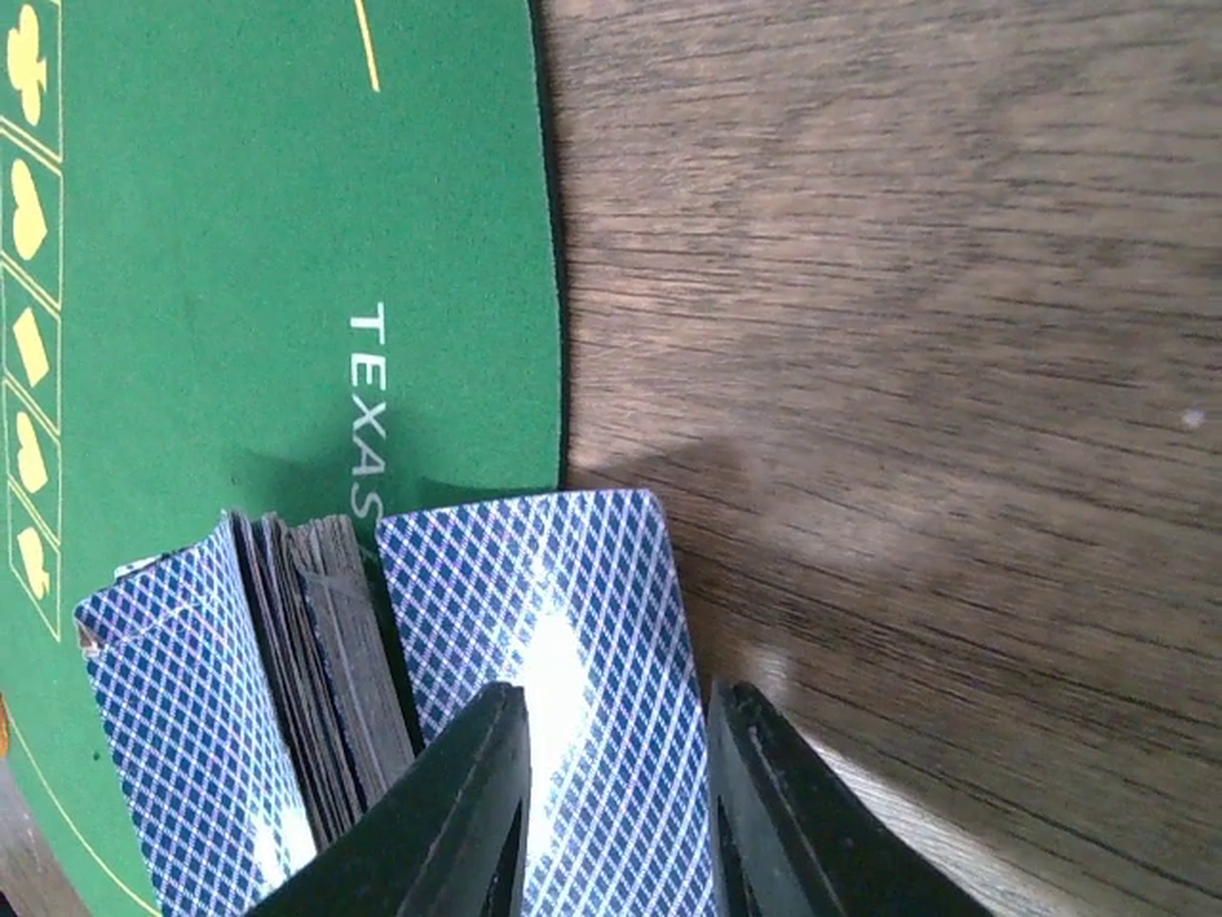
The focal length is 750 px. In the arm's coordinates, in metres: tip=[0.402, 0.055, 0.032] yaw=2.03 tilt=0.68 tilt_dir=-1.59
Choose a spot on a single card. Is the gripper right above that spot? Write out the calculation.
Single card: at (575, 652)
Spot straight below the gripper: (680, 686)
Offset right in the image: about -0.015 m
Offset up in the image: about 0.003 m
Image right, in the arm's axes = (cos(yaw), sin(yaw)) = (cos(2.03), sin(2.03)) = (-0.443, 0.896)
Image up, in the arm's axes = (-sin(yaw), cos(yaw)) = (-0.896, -0.443)
Move = offset right * image right + offset up * image up = -0.015 * (-0.443, 0.896) + 0.003 * (-0.896, -0.443) = (0.004, -0.015) m
Target = tip + move = (0.402, 0.055) + (0.004, -0.015) = (0.406, 0.040) m
Length of the move = sqrt(0.004^2 + (-0.015)^2) = 0.016 m
Lined up (within 0.02 m)? 0.016 < 0.02, so yes
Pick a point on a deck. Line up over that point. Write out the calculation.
Deck: at (270, 709)
Spot straight below the gripper: (680, 686)
Offset right in the image: about -0.059 m
Offset up in the image: about -0.010 m
Image right, in the arm's axes = (cos(yaw), sin(yaw)) = (cos(2.03), sin(2.03)) = (-0.443, 0.896)
Image up, in the arm's axes = (-sin(yaw), cos(yaw)) = (-0.896, -0.443)
Move = offset right * image right + offset up * image up = -0.059 * (-0.443, 0.896) + (-0.010) * (-0.896, -0.443) = (0.035, -0.048) m
Target = tip + move = (0.402, 0.055) + (0.035, -0.048) = (0.437, 0.007) m
Length of the move = sqrt(0.035^2 + (-0.048)^2) = 0.059 m
Lined up to begin with (within 0.02 m)? 0.059 >= 0.02, so no
